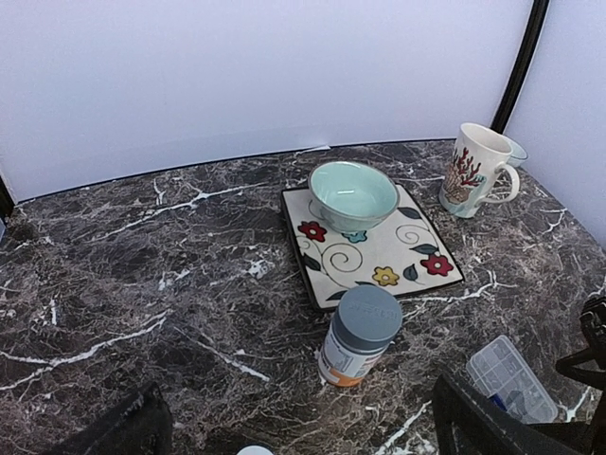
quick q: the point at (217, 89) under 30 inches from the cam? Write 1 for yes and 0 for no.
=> 1
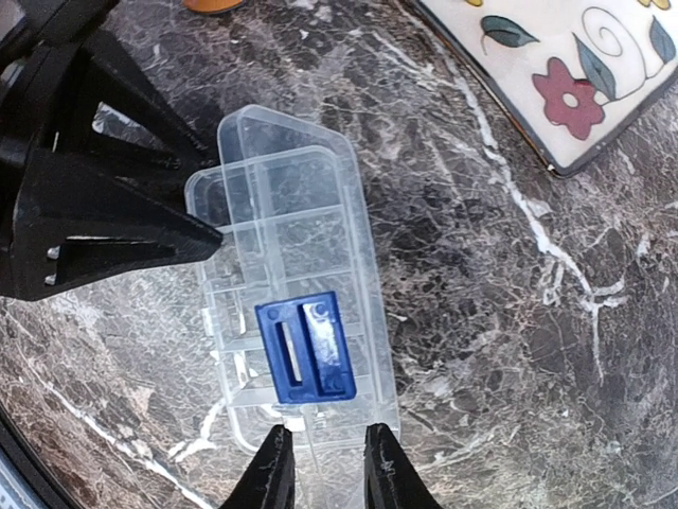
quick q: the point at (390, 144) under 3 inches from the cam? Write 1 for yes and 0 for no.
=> 0
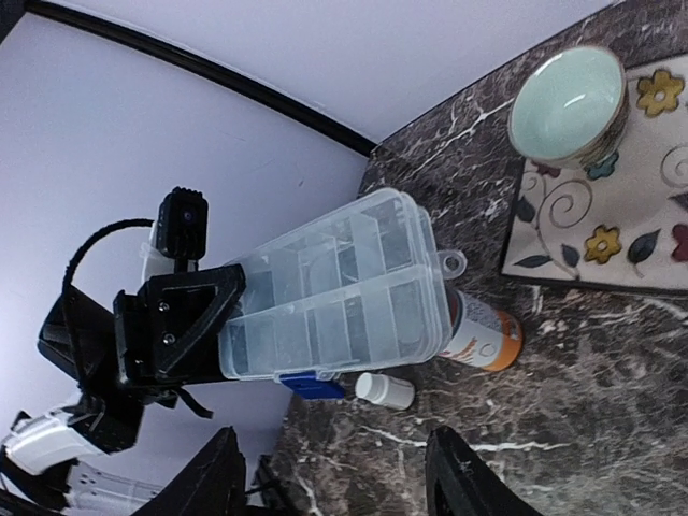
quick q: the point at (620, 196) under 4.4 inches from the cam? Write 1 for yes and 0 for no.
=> 0
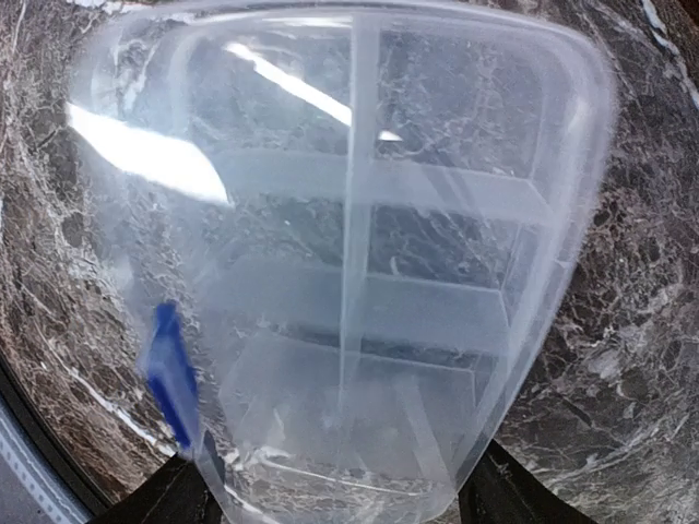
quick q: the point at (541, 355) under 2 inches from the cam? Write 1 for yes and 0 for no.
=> 0
